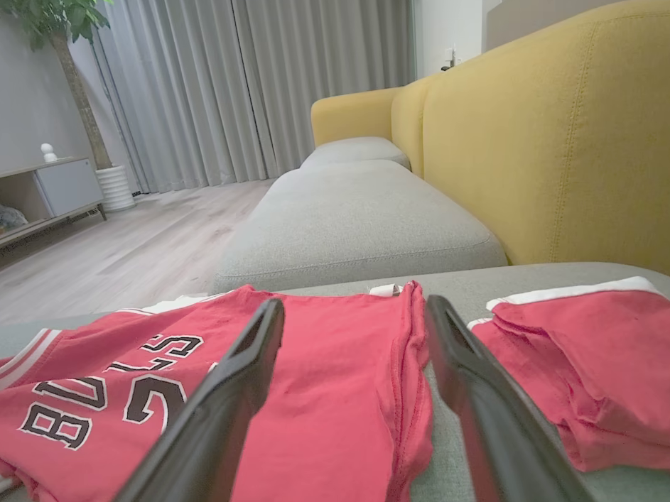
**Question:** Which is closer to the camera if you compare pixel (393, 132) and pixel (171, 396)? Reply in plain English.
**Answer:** Pixel (171, 396), it seems.

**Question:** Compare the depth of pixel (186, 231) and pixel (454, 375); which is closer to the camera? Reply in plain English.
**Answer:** Pixel (454, 375) is in front.

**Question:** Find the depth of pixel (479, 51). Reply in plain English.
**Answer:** Somewhere near 1.67 meters.

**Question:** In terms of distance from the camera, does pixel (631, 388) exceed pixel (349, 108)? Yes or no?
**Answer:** No.

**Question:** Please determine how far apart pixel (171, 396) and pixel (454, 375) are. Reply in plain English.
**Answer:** 0.24 meters

